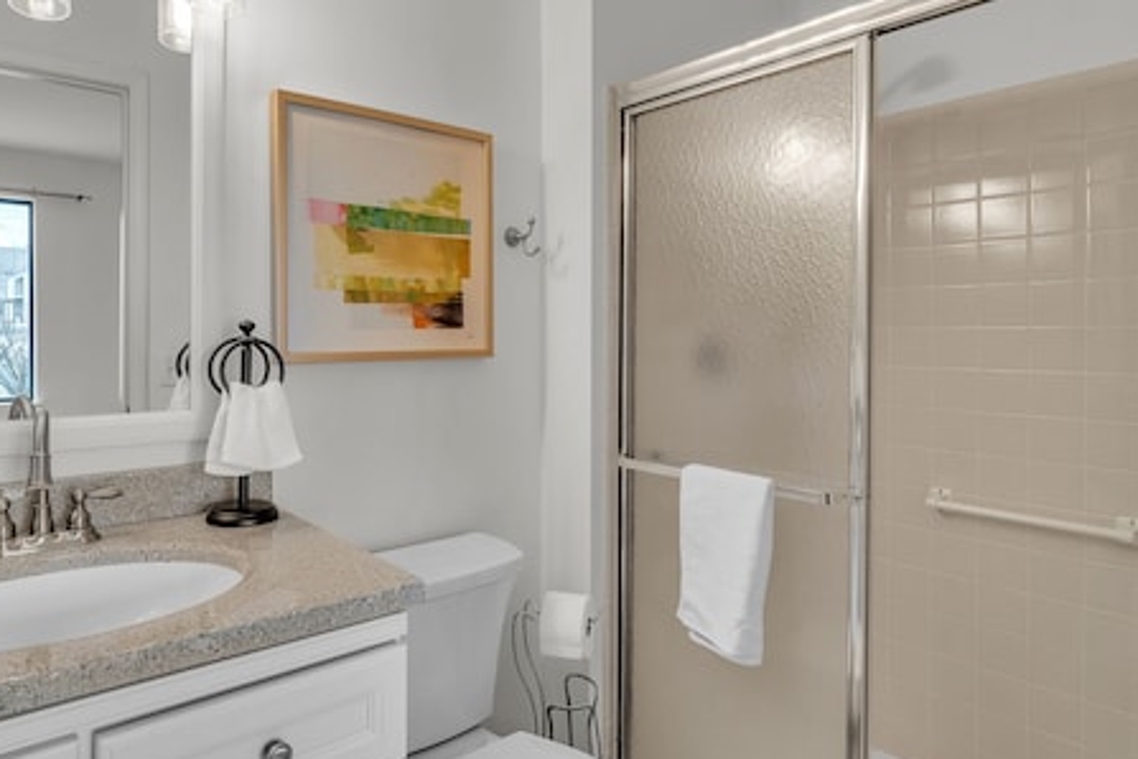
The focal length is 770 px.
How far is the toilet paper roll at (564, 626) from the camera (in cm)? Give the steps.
Opposite edges: (564, 591), (564, 660)
Actual size: about 16.0 cm
Size in pixels = 660 - 591 = 69 px
Depth = focal length * actual size / size in pixels = 770 * 16.0 / 69 = 178.6 cm
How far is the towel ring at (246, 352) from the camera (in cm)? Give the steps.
Opposite edges: (206, 363), (286, 363)
Actual size: about 15.8 cm
Size in pixels = 286 - 206 = 80 px
Depth = focal length * actual size / size in pixels = 770 * 15.8 / 80 = 152.1 cm
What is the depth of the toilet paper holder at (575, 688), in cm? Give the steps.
Opposite edges: (538, 607), (570, 746)
Actual size: about 36.6 cm
Size in pixels = sqrt((570 - 538)^2 + (746 - 607)^2) = 143 px
Depth = focal length * actual size / size in pixels = 770 * 36.6 / 143 = 197.1 cm
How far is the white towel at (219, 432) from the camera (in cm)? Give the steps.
Opposite edges: (223, 393), (244, 475)
Actual size: about 15.4 cm
Size in pixels = sqrt((244 - 223)^2 + (475 - 393)^2) = 85 px
Depth = focal length * actual size / size in pixels = 770 * 15.4 / 85 = 139.5 cm
